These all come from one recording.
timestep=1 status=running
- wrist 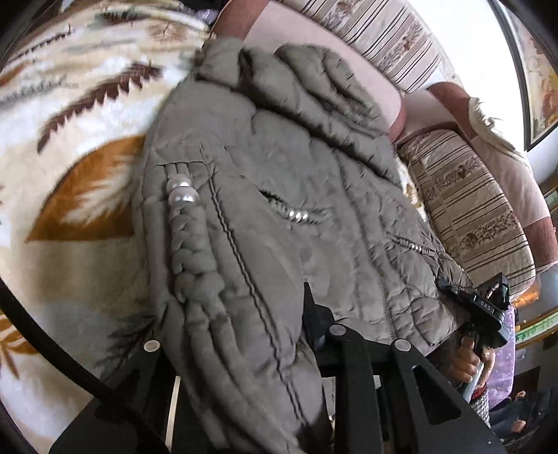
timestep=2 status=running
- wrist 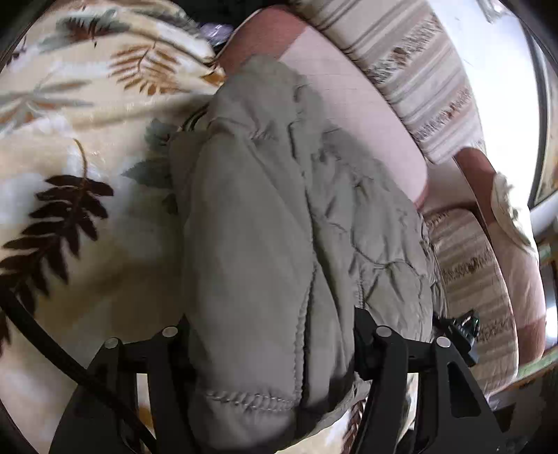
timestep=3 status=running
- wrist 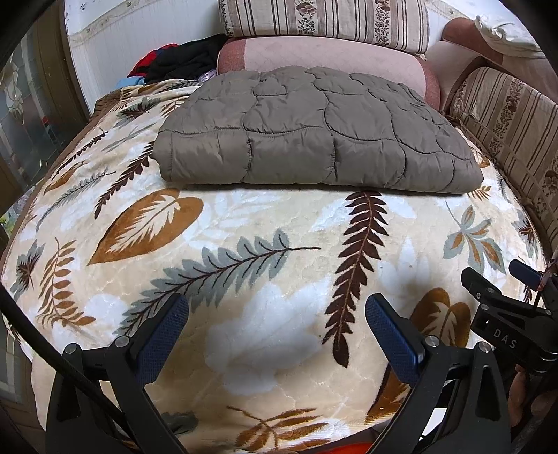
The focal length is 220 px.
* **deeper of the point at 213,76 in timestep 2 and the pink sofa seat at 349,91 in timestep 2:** pink sofa seat at 349,91 in timestep 2
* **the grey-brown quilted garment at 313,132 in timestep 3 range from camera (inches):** 8.6
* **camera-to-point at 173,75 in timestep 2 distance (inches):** 8.3
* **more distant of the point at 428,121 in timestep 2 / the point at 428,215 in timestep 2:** point at 428,215 in timestep 2
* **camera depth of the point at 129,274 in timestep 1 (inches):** 4.8
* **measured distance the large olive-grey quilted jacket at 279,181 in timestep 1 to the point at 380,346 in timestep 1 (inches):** 6.7
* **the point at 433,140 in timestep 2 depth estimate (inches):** 20.8
